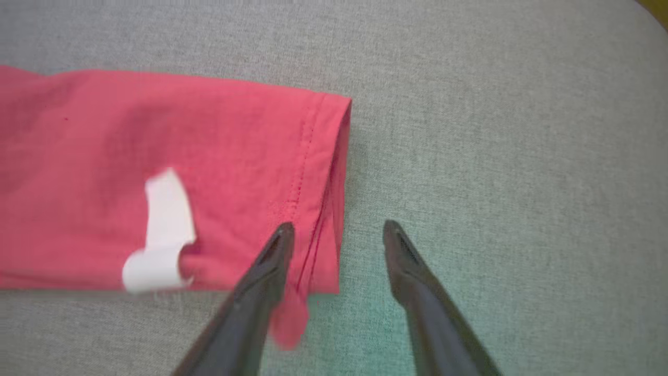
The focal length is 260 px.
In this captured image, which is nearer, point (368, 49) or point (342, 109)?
point (342, 109)

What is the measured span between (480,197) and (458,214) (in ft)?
0.056

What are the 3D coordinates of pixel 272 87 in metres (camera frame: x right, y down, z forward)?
(-0.031, -0.061, 0.128)

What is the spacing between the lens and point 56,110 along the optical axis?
125mm

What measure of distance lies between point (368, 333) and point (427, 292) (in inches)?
2.61

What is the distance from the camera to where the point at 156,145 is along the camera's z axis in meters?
0.123

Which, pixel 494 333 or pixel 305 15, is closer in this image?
pixel 494 333

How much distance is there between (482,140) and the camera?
0.489 feet

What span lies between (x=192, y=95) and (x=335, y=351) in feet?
0.468

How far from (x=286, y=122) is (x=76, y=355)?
157 mm

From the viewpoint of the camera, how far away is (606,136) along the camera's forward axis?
15.8cm

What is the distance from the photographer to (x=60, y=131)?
122 mm

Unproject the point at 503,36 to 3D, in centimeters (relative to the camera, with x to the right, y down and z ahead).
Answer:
(11.4, -11.7, 16.9)

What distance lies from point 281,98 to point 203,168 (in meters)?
0.052

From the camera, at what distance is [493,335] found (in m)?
0.131

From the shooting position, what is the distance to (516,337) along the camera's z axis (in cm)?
13.2

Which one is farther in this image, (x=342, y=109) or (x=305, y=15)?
(x=305, y=15)

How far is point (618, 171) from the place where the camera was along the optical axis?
0.504ft

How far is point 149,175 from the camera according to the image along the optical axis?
0.406ft

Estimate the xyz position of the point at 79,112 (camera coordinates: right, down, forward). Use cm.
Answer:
(-12.8, -4.9, 12.3)

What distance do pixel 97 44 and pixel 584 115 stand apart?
312 millimetres
